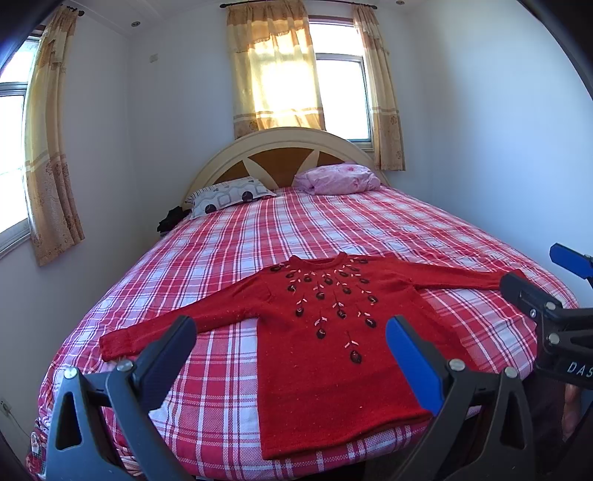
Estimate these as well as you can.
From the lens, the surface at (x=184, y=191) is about 74.7 inches away.
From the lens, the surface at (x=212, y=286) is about 23.7 inches away.
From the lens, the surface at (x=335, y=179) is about 58.6 inches away.
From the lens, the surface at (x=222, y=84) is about 61.0 inches away.
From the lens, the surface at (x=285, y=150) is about 70.4 inches away.
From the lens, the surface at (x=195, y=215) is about 54.9 inches away.
